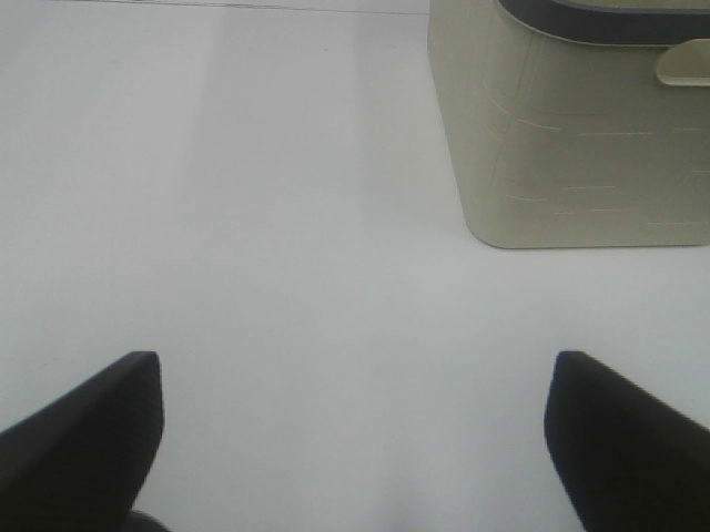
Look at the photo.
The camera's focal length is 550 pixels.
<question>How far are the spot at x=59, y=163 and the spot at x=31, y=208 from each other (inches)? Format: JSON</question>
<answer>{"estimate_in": 2.2}</answer>
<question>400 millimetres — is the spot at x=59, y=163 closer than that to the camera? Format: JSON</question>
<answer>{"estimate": false}</answer>
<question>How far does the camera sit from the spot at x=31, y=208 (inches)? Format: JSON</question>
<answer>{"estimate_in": 18.1}</answer>
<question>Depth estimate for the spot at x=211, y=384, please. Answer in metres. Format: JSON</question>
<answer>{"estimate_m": 0.366}</answer>
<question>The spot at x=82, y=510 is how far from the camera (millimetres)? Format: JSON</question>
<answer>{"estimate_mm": 88}</answer>
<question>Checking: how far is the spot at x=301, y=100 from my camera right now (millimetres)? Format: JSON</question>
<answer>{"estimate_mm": 564}</answer>
